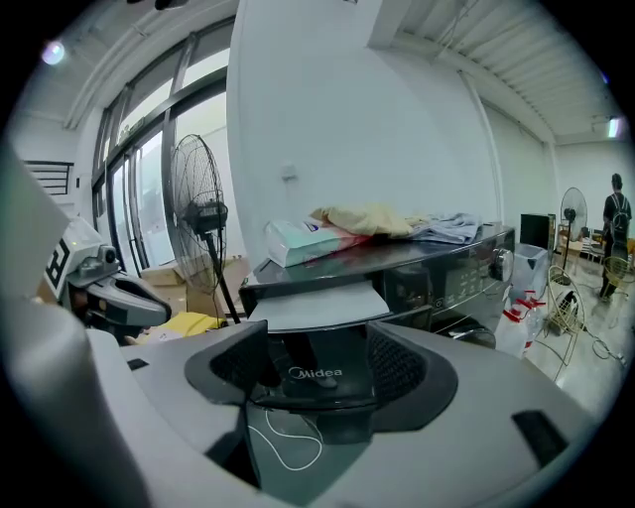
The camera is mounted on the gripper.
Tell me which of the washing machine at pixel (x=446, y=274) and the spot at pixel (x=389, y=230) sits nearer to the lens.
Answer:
The washing machine at pixel (x=446, y=274).
